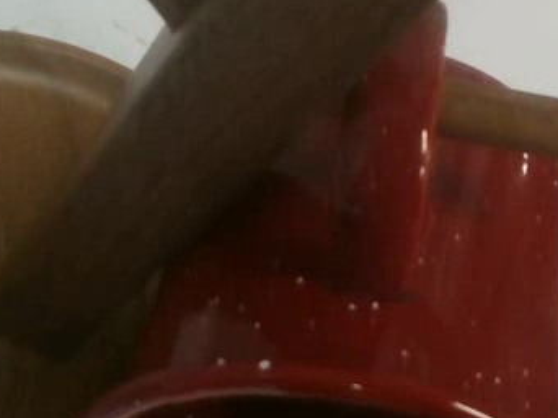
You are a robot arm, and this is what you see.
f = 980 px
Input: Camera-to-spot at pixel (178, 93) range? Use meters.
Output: 0.147 m.
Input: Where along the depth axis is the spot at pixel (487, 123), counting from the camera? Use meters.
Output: 0.149 m.
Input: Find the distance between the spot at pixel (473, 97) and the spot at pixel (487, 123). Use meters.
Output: 0.004 m.
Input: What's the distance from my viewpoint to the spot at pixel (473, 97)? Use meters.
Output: 0.150 m.
